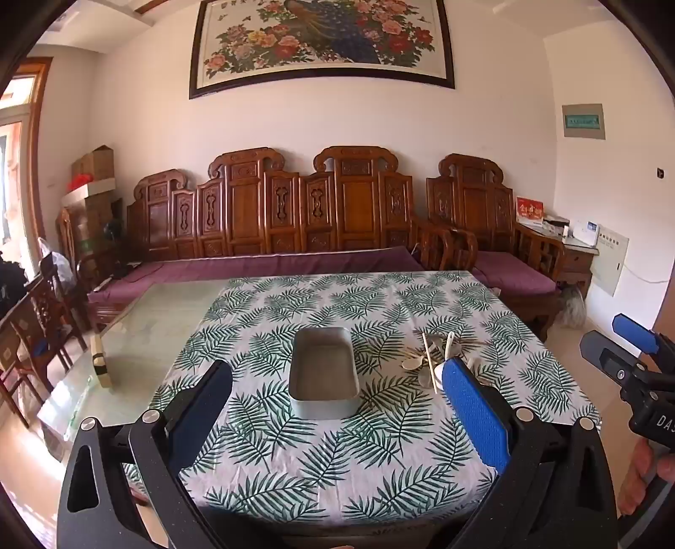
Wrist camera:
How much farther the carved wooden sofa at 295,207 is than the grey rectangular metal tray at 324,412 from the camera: 1127 millimeters.
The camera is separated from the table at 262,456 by 339 millimeters.
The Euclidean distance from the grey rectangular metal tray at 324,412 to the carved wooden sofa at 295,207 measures 1347 millimeters.
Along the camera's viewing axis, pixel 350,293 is 837 millimeters out.
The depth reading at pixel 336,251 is 1581 millimeters.
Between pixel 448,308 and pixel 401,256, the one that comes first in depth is pixel 448,308.
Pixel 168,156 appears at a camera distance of 1403 millimeters.
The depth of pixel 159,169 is 1435 millimeters.
